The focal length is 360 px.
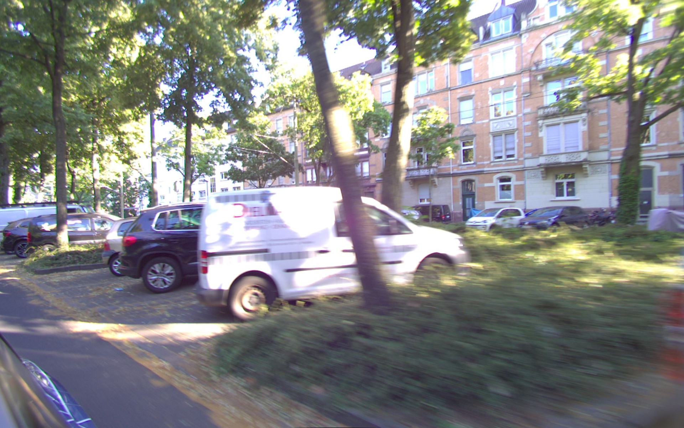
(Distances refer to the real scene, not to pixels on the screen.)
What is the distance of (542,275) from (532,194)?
2971 centimetres

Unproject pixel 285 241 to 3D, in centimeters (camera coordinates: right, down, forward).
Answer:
(-69, 37, 481)

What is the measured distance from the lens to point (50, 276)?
9.42 meters

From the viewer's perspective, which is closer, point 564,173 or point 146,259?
point 146,259

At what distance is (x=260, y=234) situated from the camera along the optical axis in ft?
15.7

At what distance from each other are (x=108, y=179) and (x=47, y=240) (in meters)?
49.0

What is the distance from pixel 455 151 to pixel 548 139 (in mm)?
13243

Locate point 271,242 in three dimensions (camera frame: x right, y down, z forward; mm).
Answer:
(-877, 389, 4781)

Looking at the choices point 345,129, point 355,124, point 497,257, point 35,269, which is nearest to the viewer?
point 345,129

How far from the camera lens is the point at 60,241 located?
11.0 metres

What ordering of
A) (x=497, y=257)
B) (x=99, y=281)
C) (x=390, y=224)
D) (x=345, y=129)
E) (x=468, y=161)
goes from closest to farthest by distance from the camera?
(x=345, y=129) → (x=390, y=224) → (x=497, y=257) → (x=99, y=281) → (x=468, y=161)

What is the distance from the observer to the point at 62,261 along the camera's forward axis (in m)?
10.4

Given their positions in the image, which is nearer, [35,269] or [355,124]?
[355,124]

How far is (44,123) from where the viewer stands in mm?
18187

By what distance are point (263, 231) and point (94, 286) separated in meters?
5.54

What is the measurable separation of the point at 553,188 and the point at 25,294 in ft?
110

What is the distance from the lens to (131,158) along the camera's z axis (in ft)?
90.1

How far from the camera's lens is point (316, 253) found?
16.0ft

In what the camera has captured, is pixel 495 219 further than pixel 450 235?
Yes

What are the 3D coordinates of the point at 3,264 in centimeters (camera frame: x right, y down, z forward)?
(-1238, 185, 1320)

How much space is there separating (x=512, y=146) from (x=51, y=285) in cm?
3349

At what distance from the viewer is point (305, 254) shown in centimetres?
484

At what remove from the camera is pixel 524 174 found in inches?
1229
